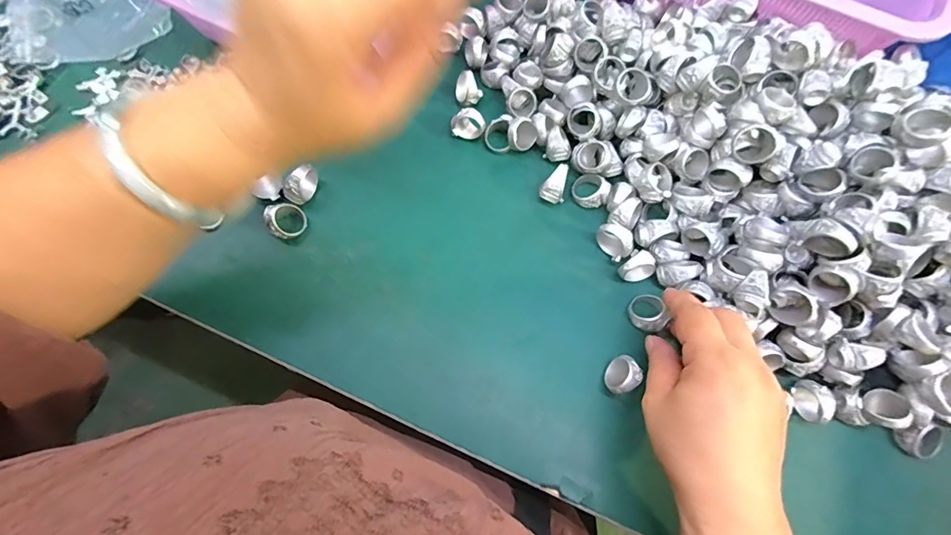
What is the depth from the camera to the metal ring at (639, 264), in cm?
31.9
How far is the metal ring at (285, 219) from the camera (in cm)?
31.8
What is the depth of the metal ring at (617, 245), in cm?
33.0
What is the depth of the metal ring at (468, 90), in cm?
36.2
